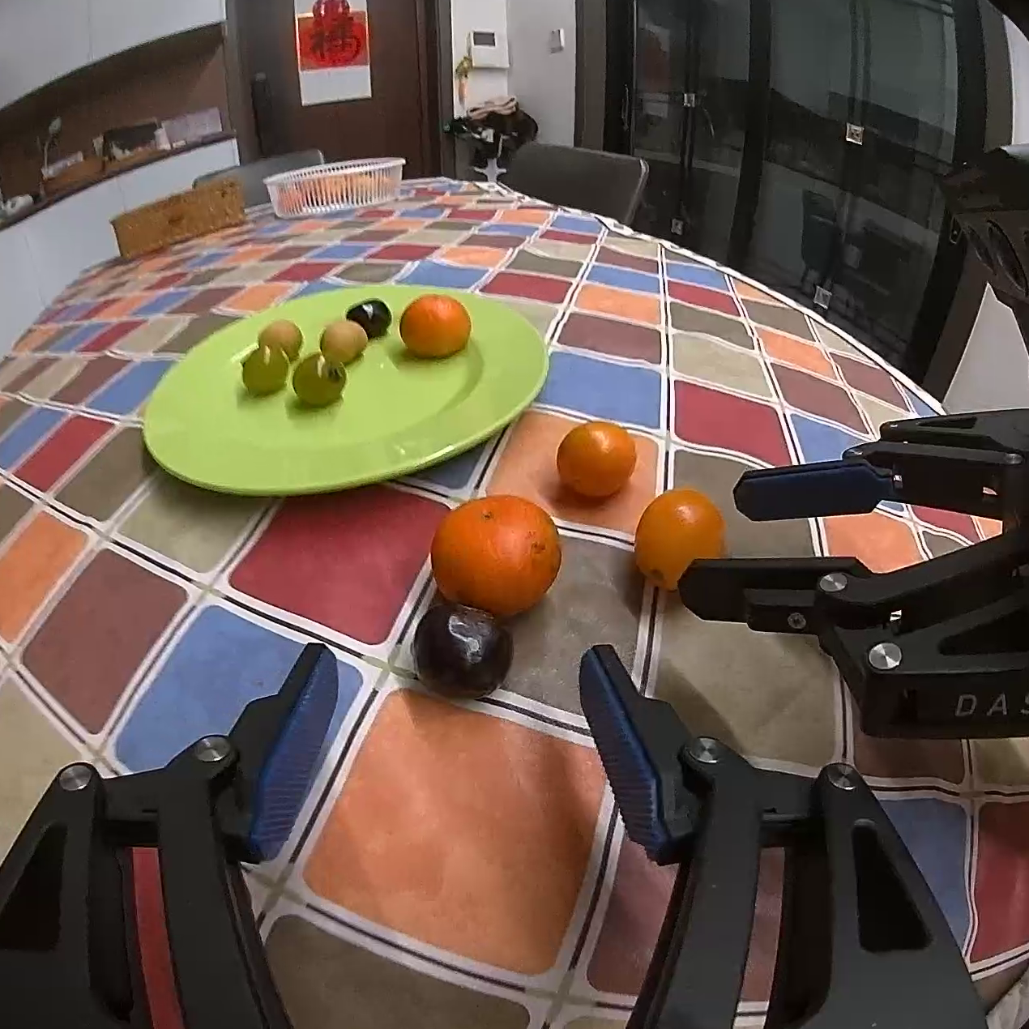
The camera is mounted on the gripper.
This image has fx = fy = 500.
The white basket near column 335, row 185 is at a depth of 0.691m.
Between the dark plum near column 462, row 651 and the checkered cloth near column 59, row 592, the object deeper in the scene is the checkered cloth.
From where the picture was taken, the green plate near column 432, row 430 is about 0.209m away.
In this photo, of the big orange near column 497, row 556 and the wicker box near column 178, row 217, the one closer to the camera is the big orange.
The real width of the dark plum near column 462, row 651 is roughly 0.028m.
